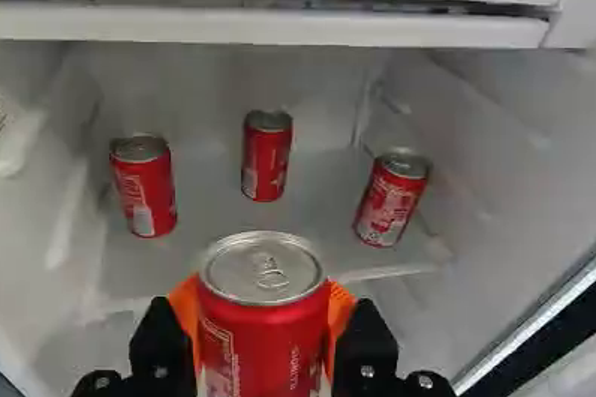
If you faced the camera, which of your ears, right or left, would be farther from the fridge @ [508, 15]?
right
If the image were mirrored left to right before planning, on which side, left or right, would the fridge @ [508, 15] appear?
left
